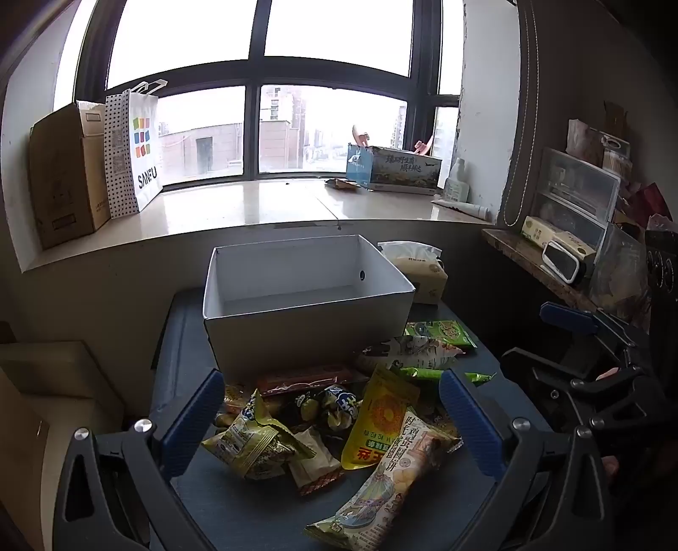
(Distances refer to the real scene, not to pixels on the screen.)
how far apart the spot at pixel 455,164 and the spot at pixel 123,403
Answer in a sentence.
A straight line from the spot at pixel 455,164 to the spot at pixel 123,403 would be 148.9 cm long.
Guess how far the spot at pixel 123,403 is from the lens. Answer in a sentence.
In this image, the depth of the spot at pixel 123,403 is roughly 65.2 cm.
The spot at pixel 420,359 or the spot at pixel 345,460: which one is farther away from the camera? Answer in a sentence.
Looking at the spot at pixel 420,359 and the spot at pixel 345,460, the one further back is the spot at pixel 420,359.
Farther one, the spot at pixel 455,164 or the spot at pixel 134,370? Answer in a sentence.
Depth comparison of the spot at pixel 455,164 and the spot at pixel 134,370: the farther is the spot at pixel 455,164.
